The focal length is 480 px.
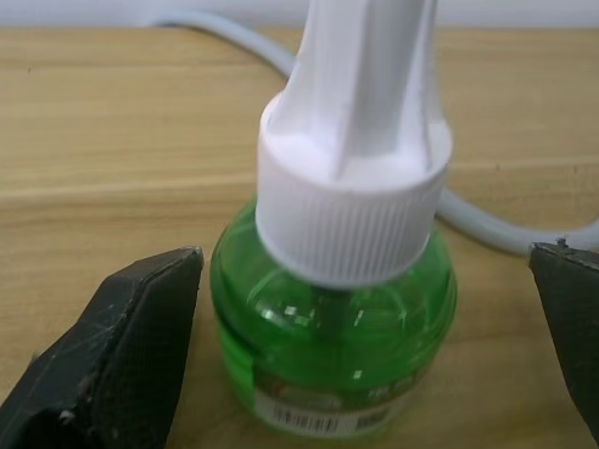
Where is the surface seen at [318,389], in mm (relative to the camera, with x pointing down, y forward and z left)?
(26, 78, -3)

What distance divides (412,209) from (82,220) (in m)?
0.092

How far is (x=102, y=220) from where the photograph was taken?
4.82 inches

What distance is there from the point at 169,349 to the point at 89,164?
0.079m

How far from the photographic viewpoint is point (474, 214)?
0.121 metres

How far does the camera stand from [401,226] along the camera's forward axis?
2.41 inches

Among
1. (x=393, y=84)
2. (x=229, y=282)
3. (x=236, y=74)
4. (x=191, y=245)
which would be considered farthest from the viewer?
(x=236, y=74)

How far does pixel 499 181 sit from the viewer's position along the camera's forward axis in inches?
5.55

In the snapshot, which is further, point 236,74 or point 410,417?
point 236,74

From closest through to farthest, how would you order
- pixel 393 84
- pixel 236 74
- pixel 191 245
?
pixel 393 84 < pixel 191 245 < pixel 236 74

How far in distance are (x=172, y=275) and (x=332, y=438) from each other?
0.132 ft

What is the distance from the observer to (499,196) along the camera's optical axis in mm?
137

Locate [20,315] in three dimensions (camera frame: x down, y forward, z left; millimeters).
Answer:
(19, 103, 58)

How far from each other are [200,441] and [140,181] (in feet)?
0.232

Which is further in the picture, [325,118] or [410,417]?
[410,417]

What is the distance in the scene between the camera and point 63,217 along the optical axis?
0.401ft

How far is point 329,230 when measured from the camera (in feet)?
0.204

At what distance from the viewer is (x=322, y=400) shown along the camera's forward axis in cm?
7.9

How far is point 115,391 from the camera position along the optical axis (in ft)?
0.206

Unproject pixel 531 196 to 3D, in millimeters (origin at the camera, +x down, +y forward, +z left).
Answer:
(-8, 138, -68)

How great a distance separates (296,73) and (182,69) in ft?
0.410

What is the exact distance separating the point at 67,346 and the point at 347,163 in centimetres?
4.4

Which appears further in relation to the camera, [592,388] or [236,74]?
[236,74]
